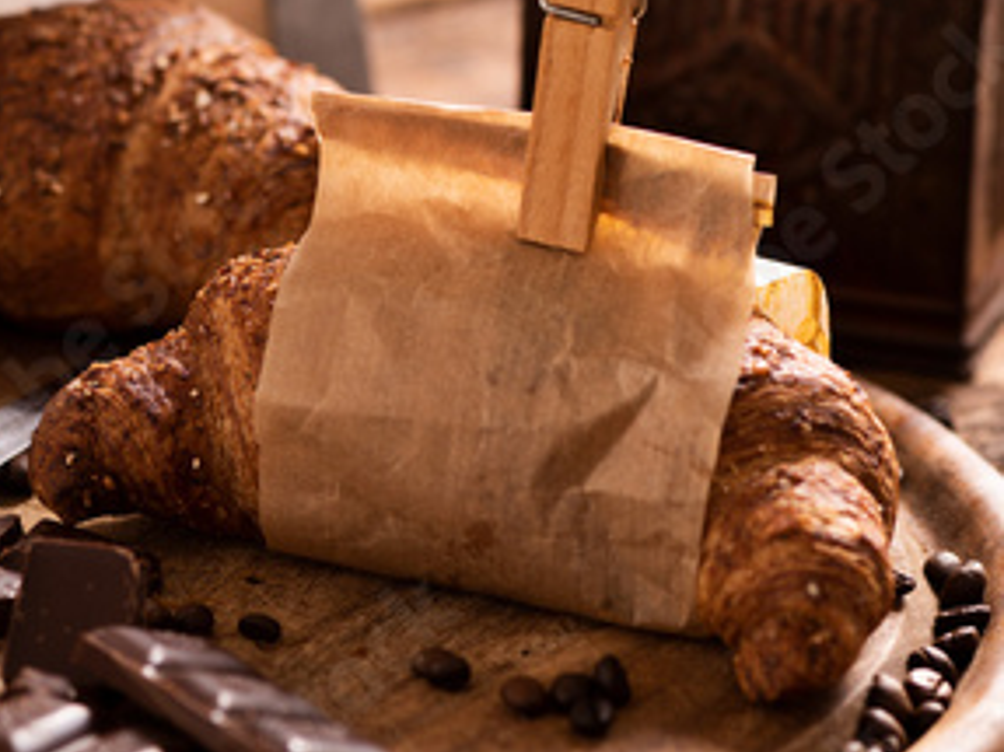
### Compute the depth of the seeded croissant @ 753,512 in camera coordinates.
I'd estimate 0.527 meters.

### Which is the closer of the two, the surface at 792,82 or the surface at 743,631?
Going with the surface at 743,631.

### Tell me the distance between the camera and the surface at 820,141.
Around 0.650 meters.

### What distance is the dark chocolate piece @ 243,718 from the camera at?
The camera is 0.497 meters from the dark chocolate piece @ 243,718.

### How long would a straight line from the seeded croissant @ 753,512 to the dark chocolate piece @ 243,718 be?
Looks like 0.077 meters.

### Tell me how far into the scene the surface at 564,407 sits, measured from the camera.
Roughly 0.539 meters from the viewpoint.

